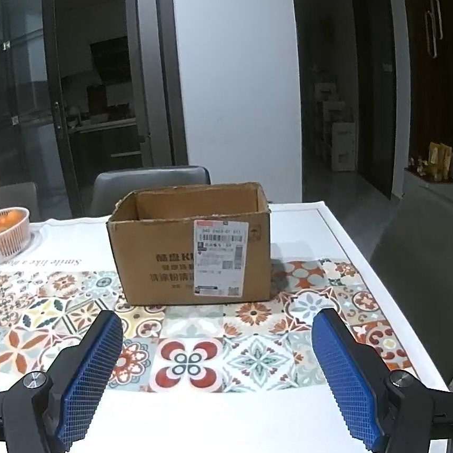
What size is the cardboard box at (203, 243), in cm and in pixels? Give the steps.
Real span ≈ 22.7 cm
Edges: (111, 248), (269, 241)
Apparent span = √((269 − 111)² + (248 − 241)²) = 158 px
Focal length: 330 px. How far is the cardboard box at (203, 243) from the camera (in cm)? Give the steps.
Distance from the camera = focal length × real span / apparent span = 330 × 22.7 / 158 = 47.4 cm
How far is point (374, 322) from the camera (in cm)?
41.5
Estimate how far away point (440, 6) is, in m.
1.671
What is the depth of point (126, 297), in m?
0.498
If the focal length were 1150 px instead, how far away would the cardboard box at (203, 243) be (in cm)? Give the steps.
Distance from the camera = focal length × real span / apparent span = 1150 × 22.7 / 158 = 165.2 cm
